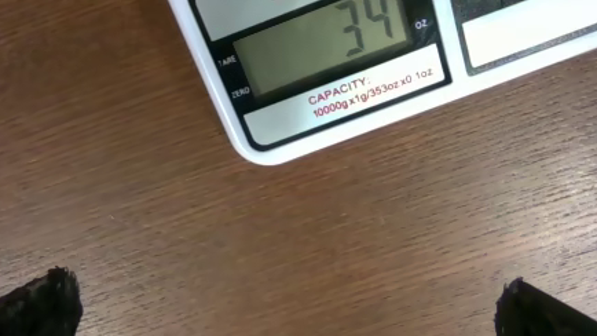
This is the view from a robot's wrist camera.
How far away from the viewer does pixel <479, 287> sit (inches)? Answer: about 7.2 inches
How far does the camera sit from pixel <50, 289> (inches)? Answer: about 3.4 inches
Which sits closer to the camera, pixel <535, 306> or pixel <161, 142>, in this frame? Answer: pixel <535, 306>
